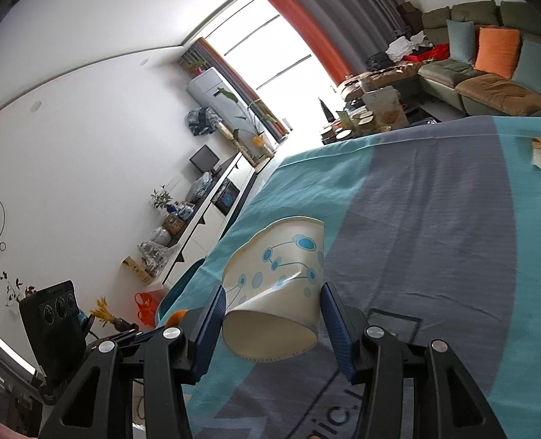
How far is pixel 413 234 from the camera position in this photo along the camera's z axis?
160 millimetres

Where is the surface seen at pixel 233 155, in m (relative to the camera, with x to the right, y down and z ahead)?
(-0.580, -1.002, 3.437)

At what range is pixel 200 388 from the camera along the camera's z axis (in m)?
0.171

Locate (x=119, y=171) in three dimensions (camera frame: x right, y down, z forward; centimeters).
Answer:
(-157.0, -52.5, 197.5)

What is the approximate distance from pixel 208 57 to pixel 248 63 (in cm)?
69.1

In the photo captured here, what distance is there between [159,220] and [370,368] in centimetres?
246.3

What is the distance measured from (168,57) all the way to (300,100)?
2385 millimetres

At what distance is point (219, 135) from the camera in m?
3.407

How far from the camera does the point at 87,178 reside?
1676 millimetres

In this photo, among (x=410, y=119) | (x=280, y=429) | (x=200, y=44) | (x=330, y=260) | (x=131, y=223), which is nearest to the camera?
(x=280, y=429)

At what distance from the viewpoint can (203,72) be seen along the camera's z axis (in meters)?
2.950

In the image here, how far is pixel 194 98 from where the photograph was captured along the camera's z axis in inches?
127.75

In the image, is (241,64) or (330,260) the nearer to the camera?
(330,260)

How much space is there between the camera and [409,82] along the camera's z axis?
155.4 centimetres

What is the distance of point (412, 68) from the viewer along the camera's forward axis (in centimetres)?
147.1

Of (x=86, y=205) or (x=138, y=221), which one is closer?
(x=86, y=205)

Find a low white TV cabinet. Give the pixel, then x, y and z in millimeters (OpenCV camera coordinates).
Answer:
[203, 221], at (-654, 20, 2179)

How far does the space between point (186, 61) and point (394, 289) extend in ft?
14.362
